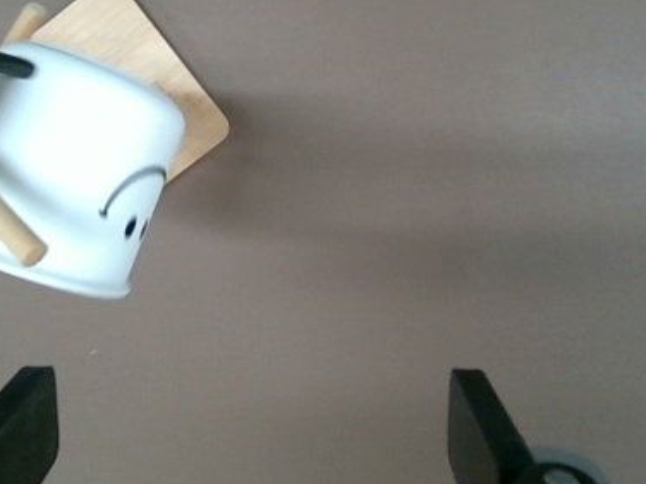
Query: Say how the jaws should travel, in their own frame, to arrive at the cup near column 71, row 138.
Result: 3.1 inches to the left, 2.3 inches up and 4.2 inches forward.
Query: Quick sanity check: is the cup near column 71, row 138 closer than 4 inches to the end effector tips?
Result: No.
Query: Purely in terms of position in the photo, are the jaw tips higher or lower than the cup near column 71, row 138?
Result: Lower.
